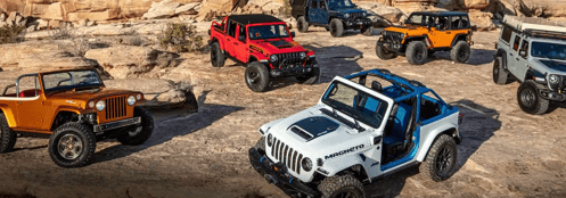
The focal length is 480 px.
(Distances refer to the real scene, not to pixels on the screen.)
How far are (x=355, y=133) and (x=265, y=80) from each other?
642 centimetres

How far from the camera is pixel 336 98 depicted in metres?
7.52

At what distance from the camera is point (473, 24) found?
27.7 metres

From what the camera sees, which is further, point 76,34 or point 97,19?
point 97,19

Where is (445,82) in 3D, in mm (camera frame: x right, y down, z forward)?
(4908, -497, 14362)

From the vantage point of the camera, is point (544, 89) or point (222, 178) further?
point (544, 89)

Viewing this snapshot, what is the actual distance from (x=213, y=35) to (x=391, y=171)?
10339mm

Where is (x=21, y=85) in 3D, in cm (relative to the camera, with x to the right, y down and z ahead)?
(-681, -34, 1266)

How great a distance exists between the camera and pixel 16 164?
322 inches

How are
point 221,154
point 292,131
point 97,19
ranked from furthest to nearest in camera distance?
point 97,19 > point 221,154 > point 292,131

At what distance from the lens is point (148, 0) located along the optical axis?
33.9m

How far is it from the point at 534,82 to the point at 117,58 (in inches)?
494

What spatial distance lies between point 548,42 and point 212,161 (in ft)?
29.8

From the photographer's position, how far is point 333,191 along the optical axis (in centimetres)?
584

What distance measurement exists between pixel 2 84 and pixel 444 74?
1280 cm

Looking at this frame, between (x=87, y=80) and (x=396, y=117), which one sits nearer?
(x=396, y=117)

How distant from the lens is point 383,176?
6810 millimetres

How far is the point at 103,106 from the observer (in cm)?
799

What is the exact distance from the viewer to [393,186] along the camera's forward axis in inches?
296

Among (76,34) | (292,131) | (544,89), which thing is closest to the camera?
(292,131)

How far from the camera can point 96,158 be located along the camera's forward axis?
8480mm

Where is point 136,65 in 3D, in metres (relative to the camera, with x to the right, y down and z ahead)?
(-4.92, -1.13, 16.23)

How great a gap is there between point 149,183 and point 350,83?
11.3 feet
